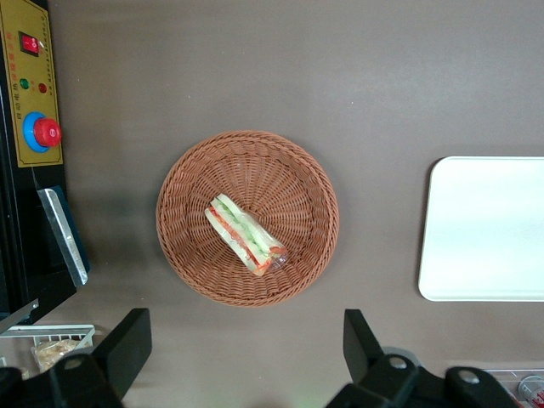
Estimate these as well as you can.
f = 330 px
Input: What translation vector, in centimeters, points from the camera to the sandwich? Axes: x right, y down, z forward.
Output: (-4.1, 4.0, 49.2)
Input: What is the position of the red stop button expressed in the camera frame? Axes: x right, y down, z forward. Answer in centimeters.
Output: (-33.7, -11.0, 47.7)
